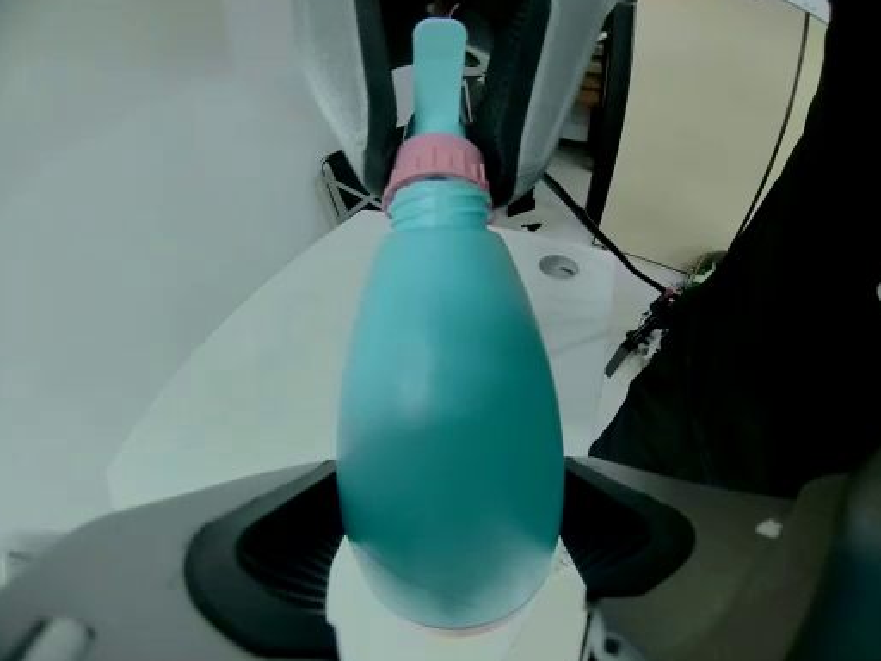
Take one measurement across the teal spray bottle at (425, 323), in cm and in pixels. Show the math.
Real span: about 4.5 cm
Endpoints: (357, 323), (535, 323)
Apparent span = 535 - 357 = 178 px
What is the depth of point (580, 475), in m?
0.063
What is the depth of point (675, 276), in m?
1.500
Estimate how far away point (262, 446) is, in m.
0.263
